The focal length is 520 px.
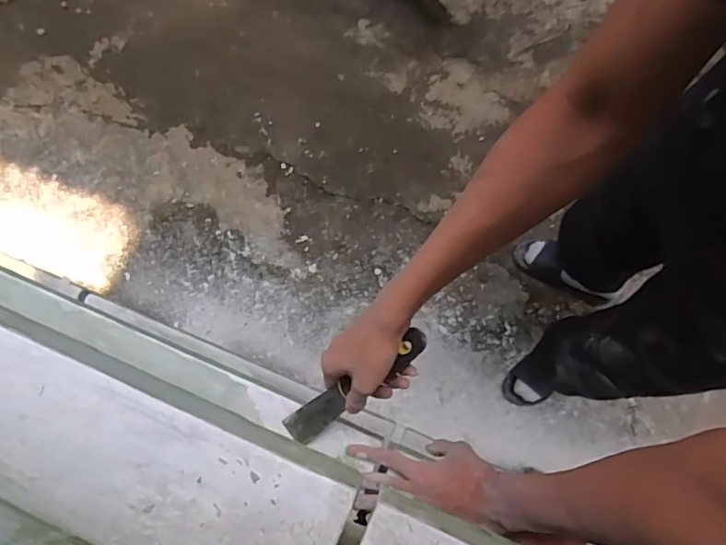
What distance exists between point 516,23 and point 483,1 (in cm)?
11.8

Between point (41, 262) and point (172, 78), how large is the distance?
0.729m

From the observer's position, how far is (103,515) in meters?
0.321

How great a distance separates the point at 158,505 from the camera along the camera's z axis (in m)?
0.320

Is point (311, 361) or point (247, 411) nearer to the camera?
point (247, 411)

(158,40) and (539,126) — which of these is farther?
(158,40)

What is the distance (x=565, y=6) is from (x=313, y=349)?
1226 mm

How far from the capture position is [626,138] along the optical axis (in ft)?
1.255

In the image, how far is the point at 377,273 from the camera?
146.4 cm

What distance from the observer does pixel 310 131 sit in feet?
5.249

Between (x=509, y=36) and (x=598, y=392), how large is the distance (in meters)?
1.126

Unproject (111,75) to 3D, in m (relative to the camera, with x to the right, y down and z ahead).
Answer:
(-0.809, -0.632, 1.663)

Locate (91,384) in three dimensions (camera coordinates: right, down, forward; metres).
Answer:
(-0.178, 0.074, 0.341)

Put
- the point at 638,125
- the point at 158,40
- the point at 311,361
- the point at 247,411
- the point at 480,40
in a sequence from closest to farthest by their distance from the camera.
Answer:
the point at 638,125 → the point at 247,411 → the point at 311,361 → the point at 480,40 → the point at 158,40

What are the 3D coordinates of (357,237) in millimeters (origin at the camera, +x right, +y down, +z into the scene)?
(-15, -100, 1499)

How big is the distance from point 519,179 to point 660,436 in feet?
4.006

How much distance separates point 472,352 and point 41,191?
134.7 centimetres

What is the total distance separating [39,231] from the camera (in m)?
1.516

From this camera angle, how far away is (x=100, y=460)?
1.082 ft

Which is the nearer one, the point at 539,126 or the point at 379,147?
the point at 539,126

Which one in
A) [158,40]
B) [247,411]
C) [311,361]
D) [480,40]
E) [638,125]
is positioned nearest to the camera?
[638,125]

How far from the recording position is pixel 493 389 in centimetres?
135.4

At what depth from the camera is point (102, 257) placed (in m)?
1.513
